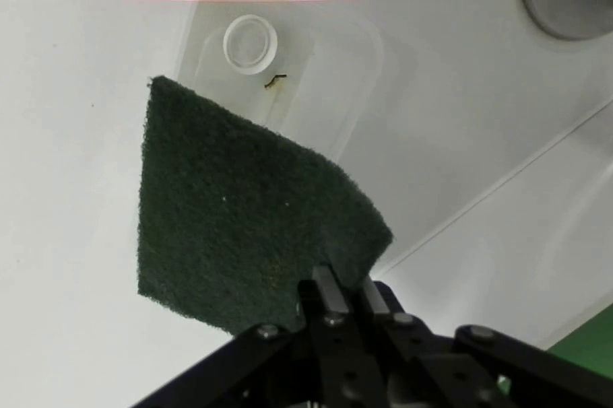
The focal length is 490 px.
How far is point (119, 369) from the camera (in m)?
0.435
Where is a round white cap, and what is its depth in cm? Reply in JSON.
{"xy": [250, 44], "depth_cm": 30.2}
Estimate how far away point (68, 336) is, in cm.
38.8
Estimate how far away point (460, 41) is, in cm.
37.1
